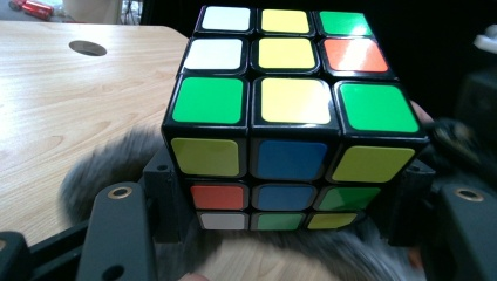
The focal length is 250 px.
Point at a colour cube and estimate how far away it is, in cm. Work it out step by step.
Position in the image: (294, 134)
Opposite edges: (166, 116), (419, 122)
Size in pixels = √((419 - 166)² + (122 - 116)²) = 253 px
True size ≈ 6.4 cm
Depth = focal length · true size / size in pixels = 250 · 6.4 / 253 = 6.3 cm
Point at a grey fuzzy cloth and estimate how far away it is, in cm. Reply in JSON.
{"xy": [332, 247], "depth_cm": 13.3}
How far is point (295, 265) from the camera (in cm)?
23.5
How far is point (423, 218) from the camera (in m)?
0.071
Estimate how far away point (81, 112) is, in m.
0.275
